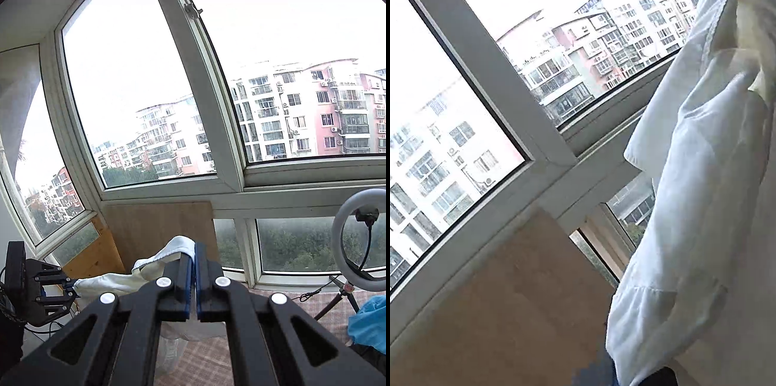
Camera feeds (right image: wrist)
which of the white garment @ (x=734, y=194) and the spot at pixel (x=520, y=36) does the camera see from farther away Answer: spot at pixel (x=520, y=36)
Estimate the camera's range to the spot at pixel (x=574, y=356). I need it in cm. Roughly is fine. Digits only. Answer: 45
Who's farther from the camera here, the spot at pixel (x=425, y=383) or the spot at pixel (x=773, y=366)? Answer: spot at pixel (x=425, y=383)
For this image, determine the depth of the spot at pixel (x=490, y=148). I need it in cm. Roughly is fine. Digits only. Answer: 46
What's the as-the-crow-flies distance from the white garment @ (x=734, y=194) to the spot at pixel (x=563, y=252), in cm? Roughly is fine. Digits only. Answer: 38
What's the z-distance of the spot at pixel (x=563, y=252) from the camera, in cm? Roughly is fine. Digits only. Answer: 45
